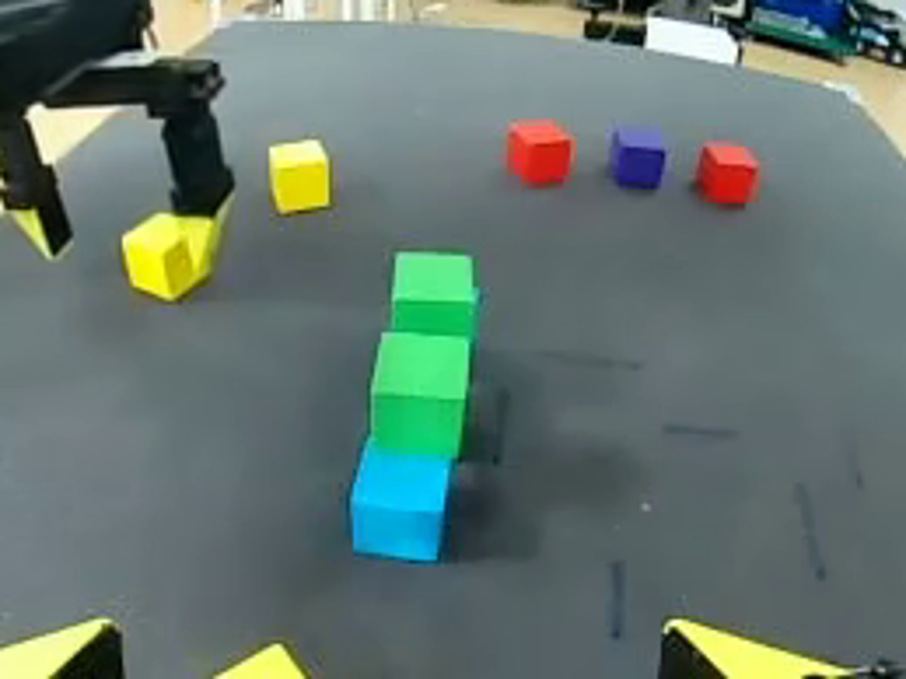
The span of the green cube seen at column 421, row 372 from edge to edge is 0.030 m.
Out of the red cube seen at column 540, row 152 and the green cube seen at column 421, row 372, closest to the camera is the green cube.
